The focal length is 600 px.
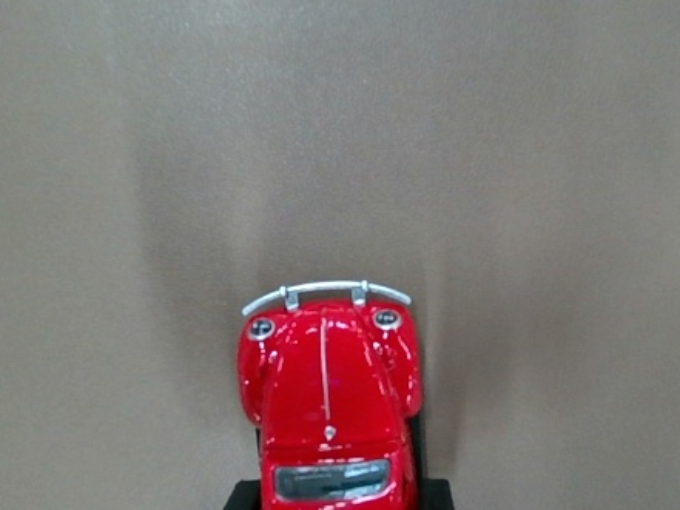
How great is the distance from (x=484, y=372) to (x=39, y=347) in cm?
12.2

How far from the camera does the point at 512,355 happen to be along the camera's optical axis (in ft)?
0.529

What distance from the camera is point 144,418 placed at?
167 millimetres

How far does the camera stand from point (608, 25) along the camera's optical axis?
15.4cm

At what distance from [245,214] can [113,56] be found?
0.053m

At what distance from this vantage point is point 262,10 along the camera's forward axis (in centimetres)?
15.8

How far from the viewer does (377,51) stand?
15.7 centimetres

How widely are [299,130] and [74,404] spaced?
0.097 m

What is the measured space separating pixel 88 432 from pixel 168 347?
0.110 ft

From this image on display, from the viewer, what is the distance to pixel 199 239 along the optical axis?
163 mm

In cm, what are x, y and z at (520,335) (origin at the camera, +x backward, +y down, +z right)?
(-16.1, 2.2, 5.0)

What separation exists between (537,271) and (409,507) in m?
0.070

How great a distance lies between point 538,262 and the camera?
15.9cm

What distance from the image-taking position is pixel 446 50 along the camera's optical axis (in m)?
0.156

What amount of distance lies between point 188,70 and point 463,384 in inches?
4.37

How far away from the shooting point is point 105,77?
161 millimetres

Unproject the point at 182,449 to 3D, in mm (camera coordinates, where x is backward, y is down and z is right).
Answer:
(-167, 54, -44)

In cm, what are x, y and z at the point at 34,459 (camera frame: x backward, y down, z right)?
(-16.9, 5.7, -8.5)
